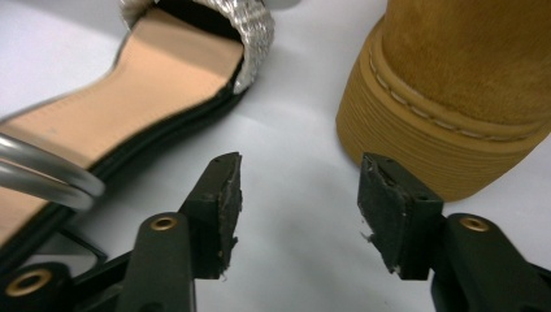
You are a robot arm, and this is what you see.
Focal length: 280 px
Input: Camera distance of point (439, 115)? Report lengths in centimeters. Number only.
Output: 10.3
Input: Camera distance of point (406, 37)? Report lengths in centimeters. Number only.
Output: 10.2
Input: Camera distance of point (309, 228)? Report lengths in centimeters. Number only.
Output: 13.0
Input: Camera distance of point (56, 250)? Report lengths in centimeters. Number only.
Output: 12.1
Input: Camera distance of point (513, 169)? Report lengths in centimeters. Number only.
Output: 14.8
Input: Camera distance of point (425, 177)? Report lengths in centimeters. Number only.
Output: 12.0
